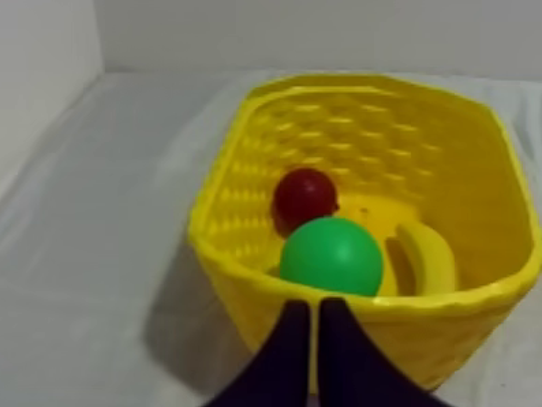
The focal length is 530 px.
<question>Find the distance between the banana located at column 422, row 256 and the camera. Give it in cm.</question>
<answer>about 36.1 centimeters</answer>
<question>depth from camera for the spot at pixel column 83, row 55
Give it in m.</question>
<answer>about 0.657 meters</answer>
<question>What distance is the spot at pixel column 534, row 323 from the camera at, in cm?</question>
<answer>about 33.2 centimeters</answer>
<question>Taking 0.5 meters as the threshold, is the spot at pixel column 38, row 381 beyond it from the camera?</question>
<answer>no</answer>
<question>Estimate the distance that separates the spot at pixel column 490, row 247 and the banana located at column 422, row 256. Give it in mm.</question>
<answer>about 55 millimeters</answer>
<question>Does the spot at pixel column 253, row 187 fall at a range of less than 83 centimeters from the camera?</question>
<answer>yes</answer>
